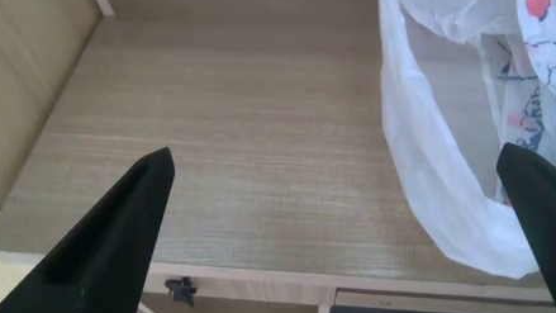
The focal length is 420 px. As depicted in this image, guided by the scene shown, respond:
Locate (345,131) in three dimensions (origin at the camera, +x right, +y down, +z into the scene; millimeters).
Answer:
(67, -25, 427)

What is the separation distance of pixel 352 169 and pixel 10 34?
347 mm

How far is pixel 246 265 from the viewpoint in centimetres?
34.8

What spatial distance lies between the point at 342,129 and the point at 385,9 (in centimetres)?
12.0

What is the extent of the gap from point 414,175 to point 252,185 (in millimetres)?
146

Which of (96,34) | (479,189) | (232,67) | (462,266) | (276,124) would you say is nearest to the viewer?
(479,189)

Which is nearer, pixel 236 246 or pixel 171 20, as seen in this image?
pixel 236 246

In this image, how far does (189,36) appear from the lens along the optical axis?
522 mm

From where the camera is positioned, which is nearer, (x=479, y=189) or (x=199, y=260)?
(x=479, y=189)

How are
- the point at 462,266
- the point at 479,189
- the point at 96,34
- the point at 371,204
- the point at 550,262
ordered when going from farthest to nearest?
the point at 96,34 → the point at 371,204 → the point at 462,266 → the point at 479,189 → the point at 550,262

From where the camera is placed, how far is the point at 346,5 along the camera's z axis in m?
0.55

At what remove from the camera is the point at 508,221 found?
0.26 m

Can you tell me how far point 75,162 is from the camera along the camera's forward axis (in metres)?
0.42

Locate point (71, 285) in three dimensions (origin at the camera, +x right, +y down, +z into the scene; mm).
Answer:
(-38, 24, 79)

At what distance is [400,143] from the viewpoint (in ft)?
1.16

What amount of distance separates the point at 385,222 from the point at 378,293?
0.10 metres

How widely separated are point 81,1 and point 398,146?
40.6 centimetres

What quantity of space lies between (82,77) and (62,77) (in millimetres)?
27

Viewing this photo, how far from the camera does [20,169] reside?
0.44m

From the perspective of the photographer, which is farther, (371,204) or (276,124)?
(276,124)

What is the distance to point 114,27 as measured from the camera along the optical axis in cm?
53.6

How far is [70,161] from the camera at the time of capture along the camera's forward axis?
41.9 cm

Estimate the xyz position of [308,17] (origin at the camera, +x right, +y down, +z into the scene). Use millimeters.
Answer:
(38, -173, 538)
